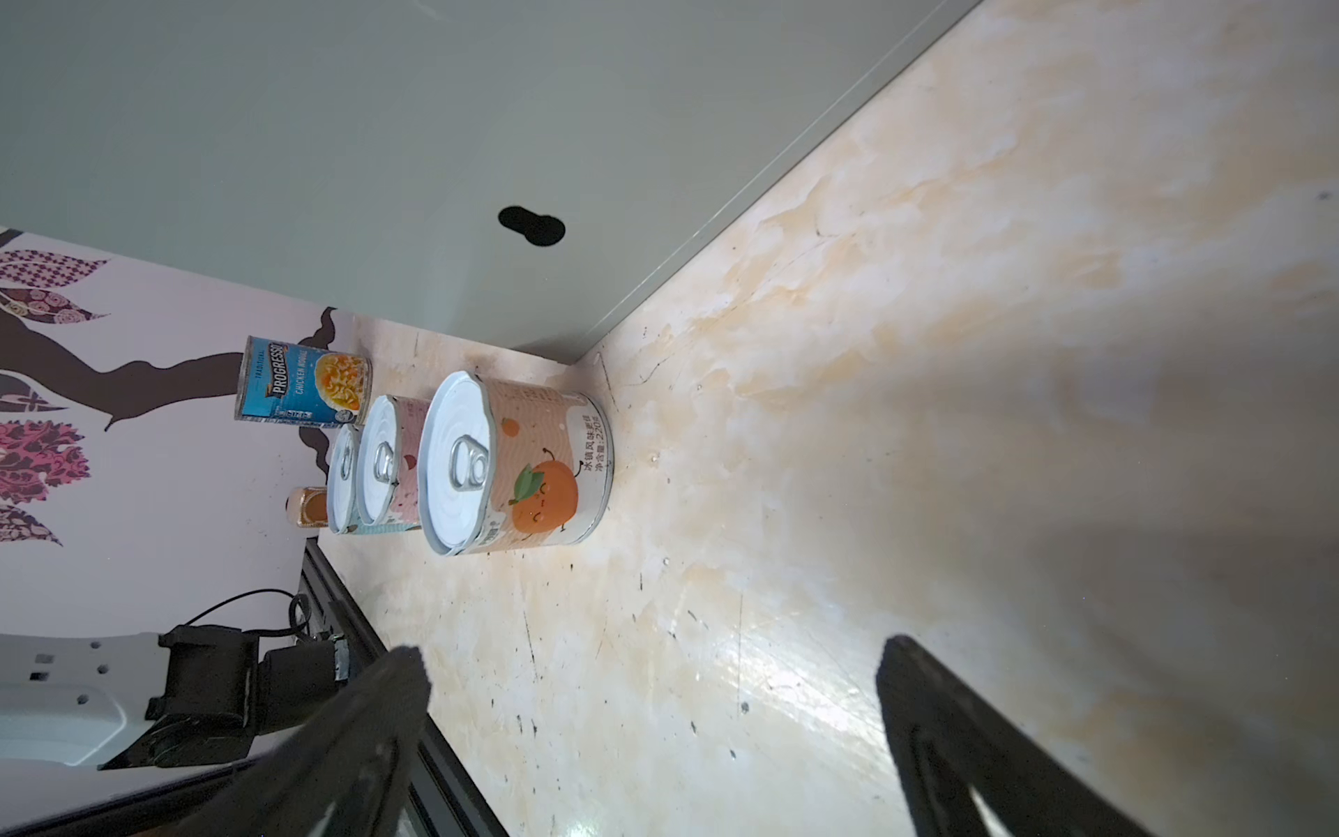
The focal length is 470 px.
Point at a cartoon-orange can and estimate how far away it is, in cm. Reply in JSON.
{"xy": [518, 443], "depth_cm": 18.8}
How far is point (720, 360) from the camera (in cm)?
18.3
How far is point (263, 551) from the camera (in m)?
0.658
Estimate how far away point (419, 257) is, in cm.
16.7
